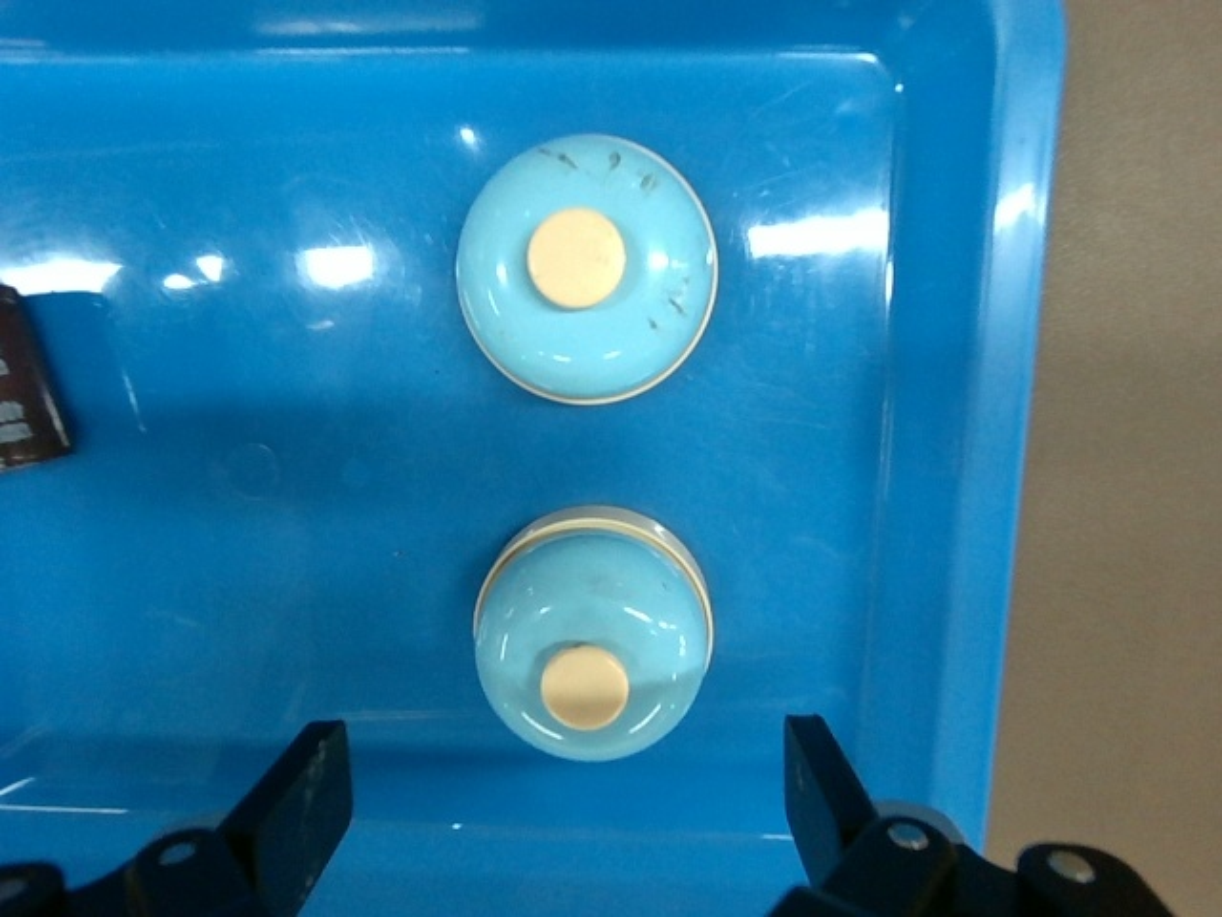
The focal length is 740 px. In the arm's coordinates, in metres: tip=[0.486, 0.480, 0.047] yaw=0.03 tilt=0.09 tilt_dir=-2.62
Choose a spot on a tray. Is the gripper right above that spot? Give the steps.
Tray: pixel (239, 182)
Going straight down, the gripper lands at: (568, 723)
Gap right in the picture: about -0.088 m
Gap up in the picture: about 0.127 m
Picture right, in the arm's axes = (cos(yaw), sin(yaw)) = (cos(0.03), sin(0.03)) = (1.000, 0.030)
Picture up, in the arm's axes = (-sin(yaw), cos(yaw)) = (-0.030, 1.000)
Move = gap right * picture right + gap up * picture up = -0.088 * (1.000, 0.030) + 0.127 * (-0.030, 1.000) = (-0.092, 0.124) m
New position = tip + move = (0.486, 0.480) + (-0.092, 0.124) = (0.394, 0.604) m
Distance to move = sqrt((-0.092)^2 + 0.124^2) = 0.154 m
Lined up (within 0.02 m)? 0.154 >= 0.02, so no
